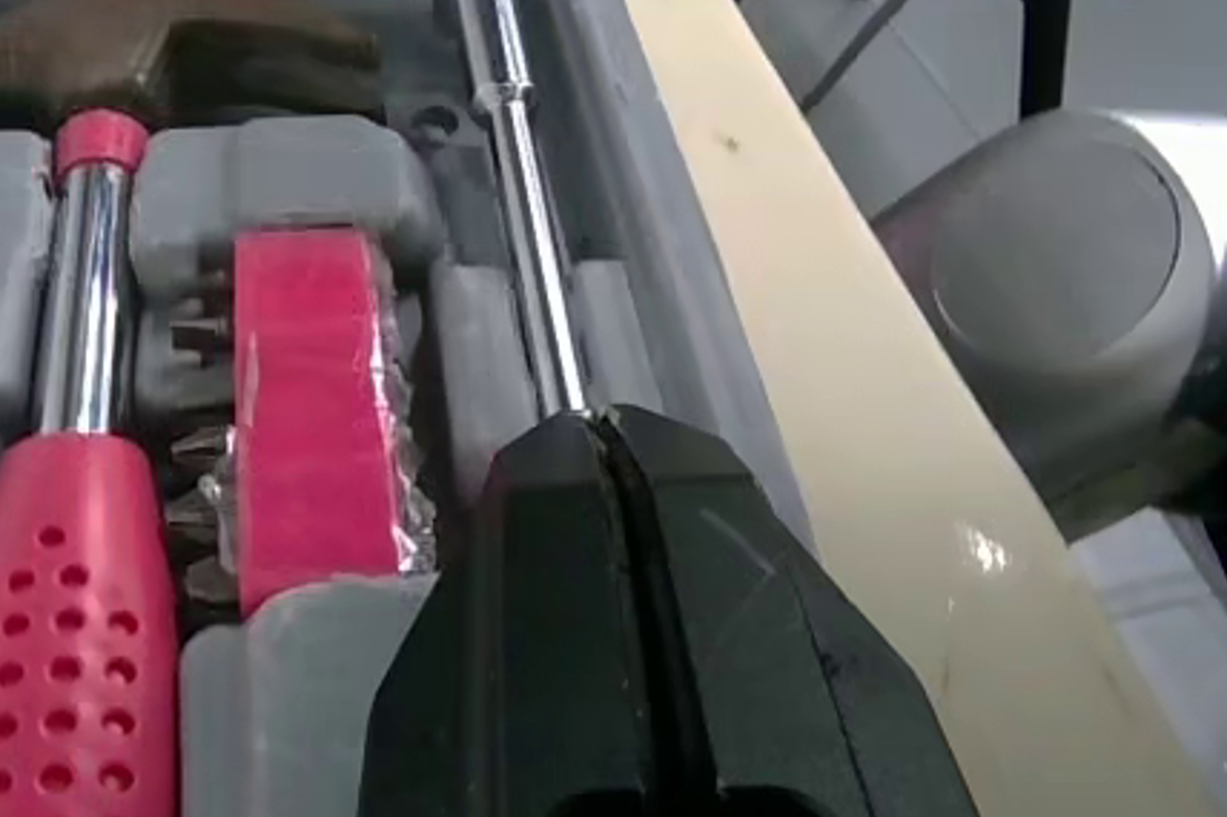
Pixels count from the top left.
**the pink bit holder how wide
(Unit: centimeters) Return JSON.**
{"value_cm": 1.6}

